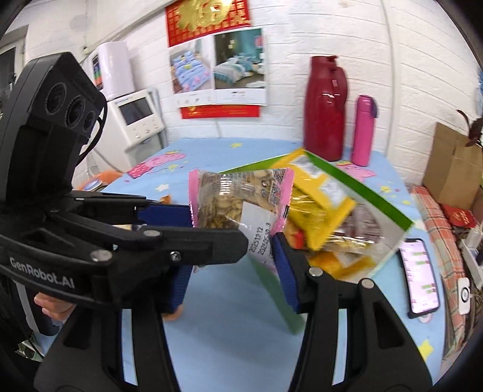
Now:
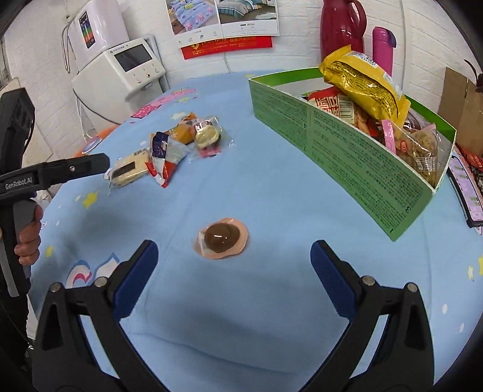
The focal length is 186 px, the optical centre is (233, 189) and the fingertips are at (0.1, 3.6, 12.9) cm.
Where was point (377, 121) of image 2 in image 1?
[304, 234]
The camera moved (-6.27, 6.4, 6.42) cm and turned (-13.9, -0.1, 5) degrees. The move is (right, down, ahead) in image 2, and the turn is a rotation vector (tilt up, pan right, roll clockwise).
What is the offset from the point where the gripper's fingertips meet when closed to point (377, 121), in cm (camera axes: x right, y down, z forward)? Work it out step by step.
Match in image 1: (304, 234)
Lens distortion: too large to triangulate
Depth ≈ 13.4 cm
Right of the camera ≈ 14.4 cm
Down from the camera ≈ -6.8 cm
From the fingertips = (right, down, depth) - fingertips = (14.4, -6.8, 13.4) - (0.1, 3.6, 12.9) = (14.3, -10.4, 0.5) cm
Is that point where the fingertips would close? no
